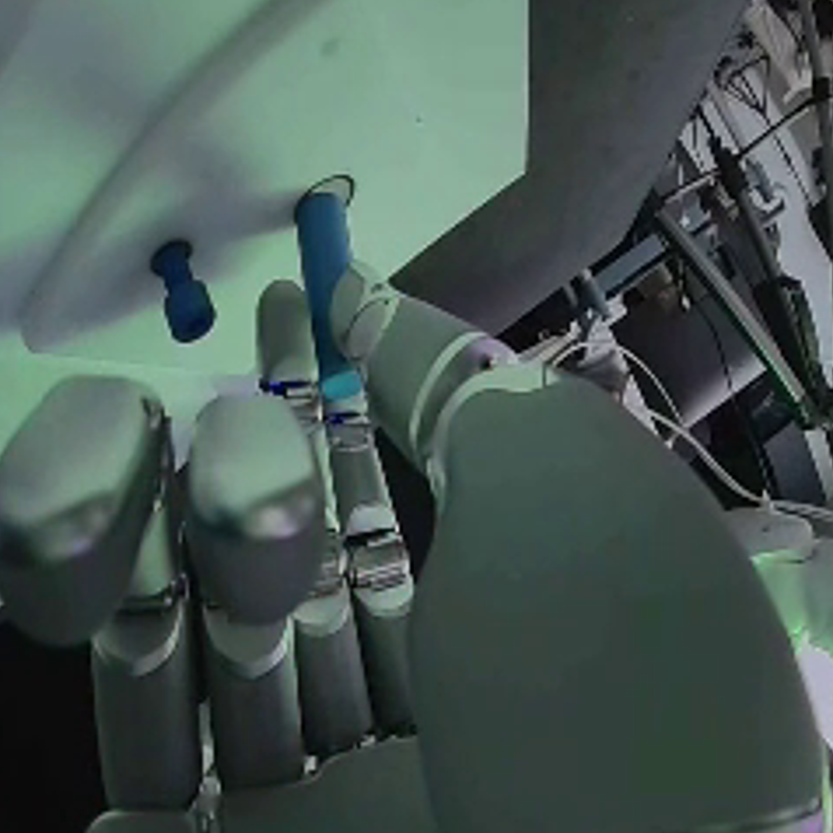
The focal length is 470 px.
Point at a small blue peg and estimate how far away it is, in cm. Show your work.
Position in the image: (176, 288)
Endpoints: (165, 242), (199, 341)
Size in the image = sqrt((199 - 165)**2 + (341 - 242)**2) = 105 px
Actual size ~ 2.6 cm
Distance = focal length * actual size / size in the image = 470 * 2.6 / 105 = 11.6 cm
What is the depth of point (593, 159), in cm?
27.5
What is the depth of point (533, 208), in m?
0.295
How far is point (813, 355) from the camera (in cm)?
53.6
